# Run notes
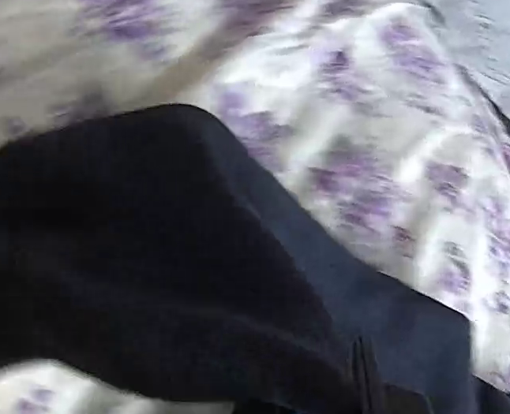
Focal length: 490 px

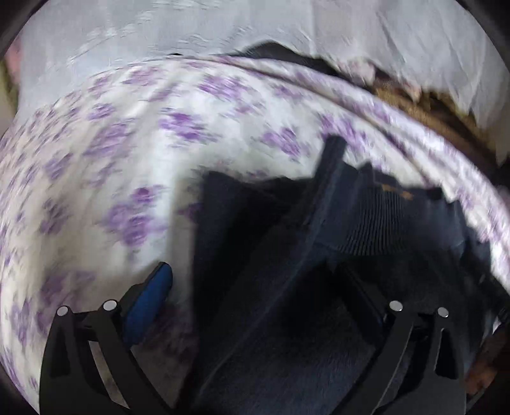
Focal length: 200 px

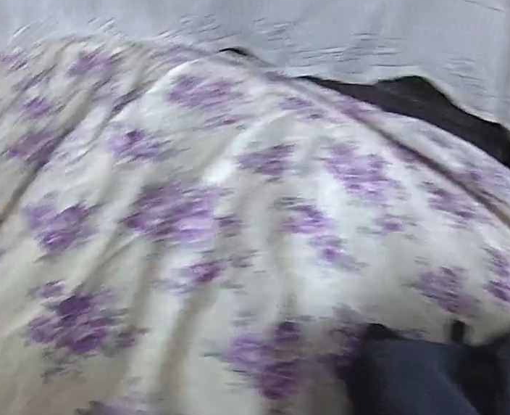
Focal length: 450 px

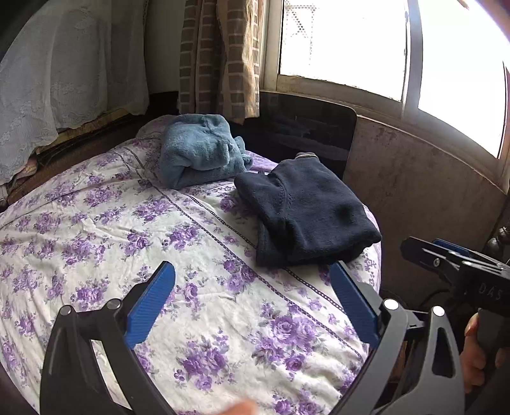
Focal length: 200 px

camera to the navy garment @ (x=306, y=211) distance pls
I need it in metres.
0.271 metres
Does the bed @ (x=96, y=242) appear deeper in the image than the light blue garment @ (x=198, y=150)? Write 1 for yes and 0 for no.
0
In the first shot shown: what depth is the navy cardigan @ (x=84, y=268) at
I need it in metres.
0.125 metres
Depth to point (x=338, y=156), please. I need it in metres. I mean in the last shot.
0.597 metres
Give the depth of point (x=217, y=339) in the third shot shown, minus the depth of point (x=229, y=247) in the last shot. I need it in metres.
-0.057 metres
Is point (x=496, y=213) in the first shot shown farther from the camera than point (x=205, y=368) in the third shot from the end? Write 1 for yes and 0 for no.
1
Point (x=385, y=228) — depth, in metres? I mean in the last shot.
0.628 metres
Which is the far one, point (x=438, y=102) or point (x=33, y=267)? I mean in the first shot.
point (x=438, y=102)
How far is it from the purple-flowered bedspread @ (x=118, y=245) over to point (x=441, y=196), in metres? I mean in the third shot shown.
0.265 metres
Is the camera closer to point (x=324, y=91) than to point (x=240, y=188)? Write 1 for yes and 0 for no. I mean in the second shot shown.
0
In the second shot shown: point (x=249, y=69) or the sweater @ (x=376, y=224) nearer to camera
the sweater @ (x=376, y=224)
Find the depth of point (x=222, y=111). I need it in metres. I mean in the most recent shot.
0.532 metres
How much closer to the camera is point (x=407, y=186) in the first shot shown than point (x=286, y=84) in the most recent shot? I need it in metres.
0.333 metres
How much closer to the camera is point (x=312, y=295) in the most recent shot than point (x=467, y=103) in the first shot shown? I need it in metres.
0.169 metres
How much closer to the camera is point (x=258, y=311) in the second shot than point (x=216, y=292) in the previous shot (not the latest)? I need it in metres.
0.147 metres
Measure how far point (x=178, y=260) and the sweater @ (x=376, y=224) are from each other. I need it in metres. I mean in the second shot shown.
0.134 metres
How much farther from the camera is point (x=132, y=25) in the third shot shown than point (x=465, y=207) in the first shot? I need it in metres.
0.254 metres
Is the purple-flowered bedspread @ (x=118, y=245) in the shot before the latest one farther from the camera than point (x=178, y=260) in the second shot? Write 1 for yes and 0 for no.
1
